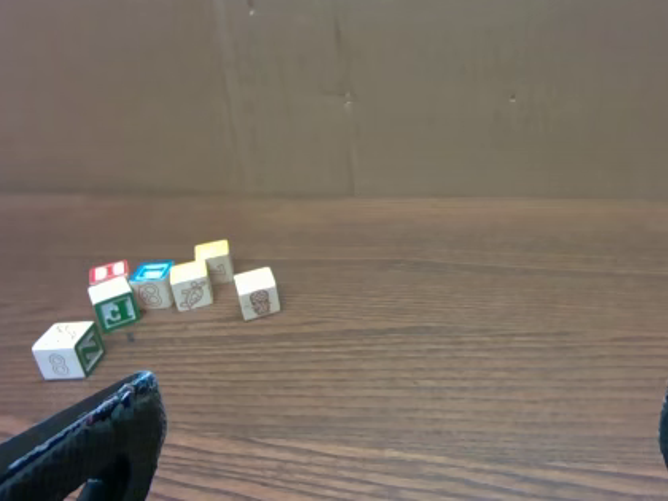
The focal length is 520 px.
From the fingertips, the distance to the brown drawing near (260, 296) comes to 355 mm.
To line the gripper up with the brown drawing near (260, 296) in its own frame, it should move 125 mm left and 169 mm down.
